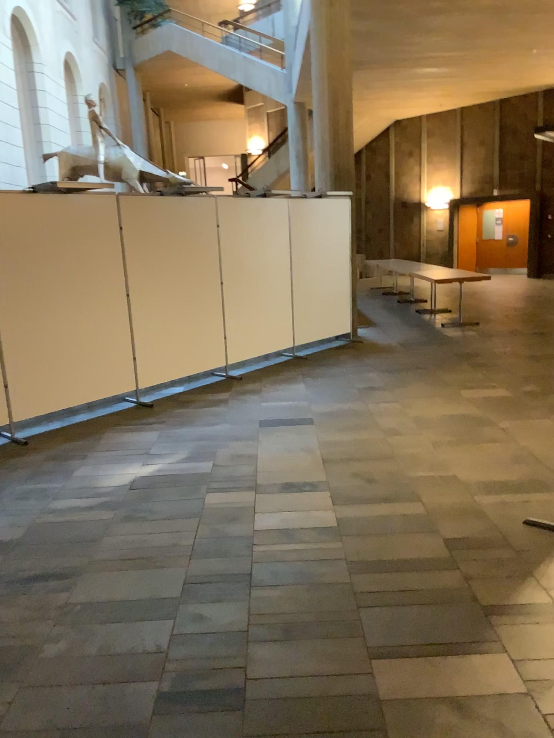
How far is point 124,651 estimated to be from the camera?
2.33 m

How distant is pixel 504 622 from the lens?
2398mm

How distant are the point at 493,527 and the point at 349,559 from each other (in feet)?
2.65

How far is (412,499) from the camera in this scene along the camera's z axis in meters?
3.53

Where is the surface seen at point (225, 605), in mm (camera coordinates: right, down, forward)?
(-215, 1035, 2598)

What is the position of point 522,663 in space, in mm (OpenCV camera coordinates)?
(873, 1072, 2176)

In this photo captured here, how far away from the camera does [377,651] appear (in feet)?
7.43

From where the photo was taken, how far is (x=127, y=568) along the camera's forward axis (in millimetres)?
2930

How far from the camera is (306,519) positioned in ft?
11.0

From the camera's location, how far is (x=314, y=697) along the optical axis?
6.76ft

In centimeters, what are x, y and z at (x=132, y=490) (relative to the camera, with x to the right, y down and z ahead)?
(-89, 80, 382)

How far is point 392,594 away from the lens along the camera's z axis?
8.59 ft

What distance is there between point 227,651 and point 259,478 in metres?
1.68

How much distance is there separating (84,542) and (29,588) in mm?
423

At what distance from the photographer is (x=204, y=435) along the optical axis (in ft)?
15.9
